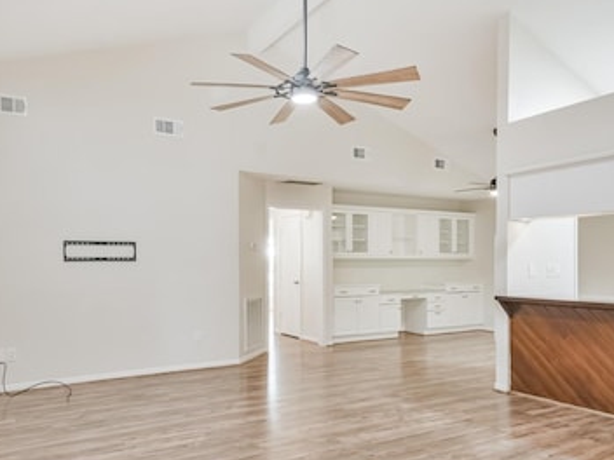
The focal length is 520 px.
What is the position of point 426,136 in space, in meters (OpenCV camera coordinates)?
(1.83, -1.43, 8.38)

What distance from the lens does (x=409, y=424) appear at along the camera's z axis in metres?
4.09

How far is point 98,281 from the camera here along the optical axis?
17.9 ft

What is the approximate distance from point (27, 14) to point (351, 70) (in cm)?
384

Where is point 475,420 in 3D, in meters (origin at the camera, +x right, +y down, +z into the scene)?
(1.35, 1.56, 4.22)

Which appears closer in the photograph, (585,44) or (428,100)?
(585,44)

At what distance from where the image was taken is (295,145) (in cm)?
704

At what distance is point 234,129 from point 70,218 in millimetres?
2256

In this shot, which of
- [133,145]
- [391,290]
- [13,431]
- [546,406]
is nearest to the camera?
[13,431]

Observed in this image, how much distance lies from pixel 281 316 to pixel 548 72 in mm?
5544

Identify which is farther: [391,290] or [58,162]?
[391,290]

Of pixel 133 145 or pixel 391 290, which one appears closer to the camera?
pixel 133 145

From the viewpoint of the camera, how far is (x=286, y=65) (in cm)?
694

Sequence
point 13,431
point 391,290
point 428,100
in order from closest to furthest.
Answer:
point 13,431 < point 428,100 < point 391,290

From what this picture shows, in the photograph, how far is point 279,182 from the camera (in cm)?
764

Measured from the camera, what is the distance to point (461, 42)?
586 centimetres

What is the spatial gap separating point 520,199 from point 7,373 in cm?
531

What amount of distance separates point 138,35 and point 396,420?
4.55m

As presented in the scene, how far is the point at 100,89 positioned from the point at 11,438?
3.63 m

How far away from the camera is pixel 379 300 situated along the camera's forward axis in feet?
28.4

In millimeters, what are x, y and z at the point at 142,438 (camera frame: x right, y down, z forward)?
(-1229, 1550, 3660)

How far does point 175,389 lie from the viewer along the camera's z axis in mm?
5101

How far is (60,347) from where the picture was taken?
5200 mm
